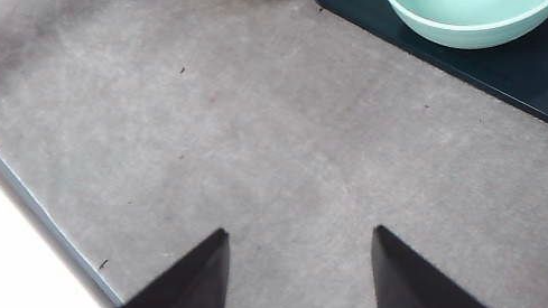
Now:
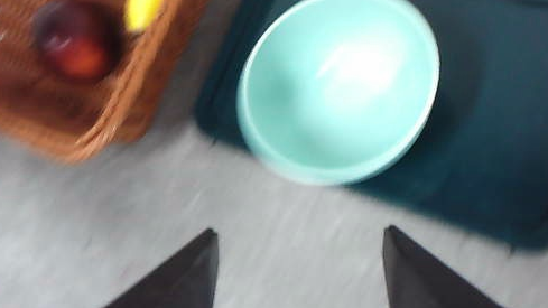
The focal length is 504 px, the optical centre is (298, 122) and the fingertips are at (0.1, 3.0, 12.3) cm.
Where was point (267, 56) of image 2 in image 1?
out of view
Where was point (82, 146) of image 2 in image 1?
out of view
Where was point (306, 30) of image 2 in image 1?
out of view
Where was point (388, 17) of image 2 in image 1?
out of view
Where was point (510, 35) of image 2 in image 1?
out of view
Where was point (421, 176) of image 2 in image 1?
[530, 70]
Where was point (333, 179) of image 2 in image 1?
[445, 36]
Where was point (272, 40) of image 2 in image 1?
out of view
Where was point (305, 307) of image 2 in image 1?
[380, 160]
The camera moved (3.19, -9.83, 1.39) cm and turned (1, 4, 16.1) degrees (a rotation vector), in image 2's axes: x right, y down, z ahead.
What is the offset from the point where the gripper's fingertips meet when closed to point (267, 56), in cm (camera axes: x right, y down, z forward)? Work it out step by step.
Match in image 1: out of view, so can't triangulate
Estimated depth ≈ 33.2 cm
Right of the camera = (x - centre x) * depth / focal length = (267 - 298) * 33.2 / 504 = -2.0 cm
Down from the camera = (y - centre y) * depth / focal length = (56 - 122) * 33.2 / 504 = -4.3 cm
From the fingertips = (right, down, depth) - fingertips = (-2.0, -4.3, 33.2) - (0.1, 3.0, 12.3) = (-2.1, -7.3, 20.9) cm
Is that point where the fingertips would close? no
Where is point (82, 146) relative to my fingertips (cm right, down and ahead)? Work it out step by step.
Match in image 1: out of view, so can't triangulate
Estimated depth ≈ 34.8 cm
Right of the camera = (x - centre x) * depth / focal length = (82 - 298) * 34.8 / 504 = -14.9 cm
Down from the camera = (y - centre y) * depth / focal length = (146 - 122) * 34.8 / 504 = 1.7 cm
From the fingertips = (right, down, depth) - fingertips = (-14.9, 1.7, 34.8) - (0.1, 3.0, 12.3) = (-15.0, -1.3, 22.5) cm
Is that point where the fingertips would close? no
